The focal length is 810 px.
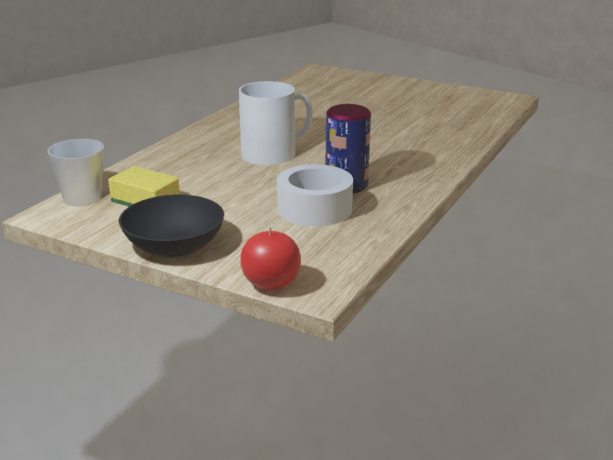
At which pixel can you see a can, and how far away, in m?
(349, 141), 1.171 m

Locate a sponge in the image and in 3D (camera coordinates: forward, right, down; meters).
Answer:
(140, 185), at (1.146, -0.237, -0.063)

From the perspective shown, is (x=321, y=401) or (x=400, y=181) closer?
(x=400, y=181)

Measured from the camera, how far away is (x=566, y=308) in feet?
7.69

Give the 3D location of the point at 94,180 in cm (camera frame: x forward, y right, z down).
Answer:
(116.0, -30.7, -7.2)

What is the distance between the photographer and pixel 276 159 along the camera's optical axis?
131.2cm

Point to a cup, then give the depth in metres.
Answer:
[78,171], 1.138 metres

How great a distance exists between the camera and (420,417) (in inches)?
75.51

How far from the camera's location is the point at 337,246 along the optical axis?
1065 mm

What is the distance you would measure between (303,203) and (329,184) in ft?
0.30

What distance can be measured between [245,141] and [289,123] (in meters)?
0.08

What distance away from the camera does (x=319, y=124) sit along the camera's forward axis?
148.6 centimetres

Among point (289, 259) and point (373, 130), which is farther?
point (373, 130)

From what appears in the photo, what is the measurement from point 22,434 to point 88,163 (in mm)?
976

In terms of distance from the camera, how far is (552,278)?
249.5 centimetres

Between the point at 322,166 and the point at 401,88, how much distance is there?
56.2cm

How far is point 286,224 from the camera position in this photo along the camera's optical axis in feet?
3.68

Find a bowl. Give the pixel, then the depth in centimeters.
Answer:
[171,224], 110.0 centimeters

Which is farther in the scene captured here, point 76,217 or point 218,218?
point 76,217

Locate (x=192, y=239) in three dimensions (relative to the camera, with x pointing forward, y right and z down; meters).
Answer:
(0.997, -0.141, 0.012)

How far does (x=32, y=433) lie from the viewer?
185.5cm
